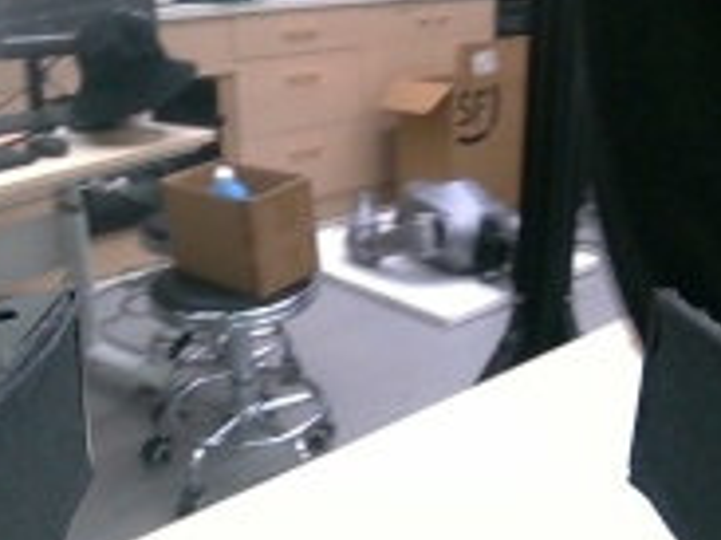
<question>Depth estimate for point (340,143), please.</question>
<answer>340.9 cm.</answer>
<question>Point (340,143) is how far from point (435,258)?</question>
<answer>90.8 cm.</answer>
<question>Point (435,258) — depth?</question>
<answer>269.1 cm.</answer>
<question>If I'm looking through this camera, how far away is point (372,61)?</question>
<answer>343.6 cm.</answer>
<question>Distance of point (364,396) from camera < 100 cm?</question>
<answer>No.</answer>
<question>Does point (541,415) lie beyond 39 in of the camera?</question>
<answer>No.</answer>
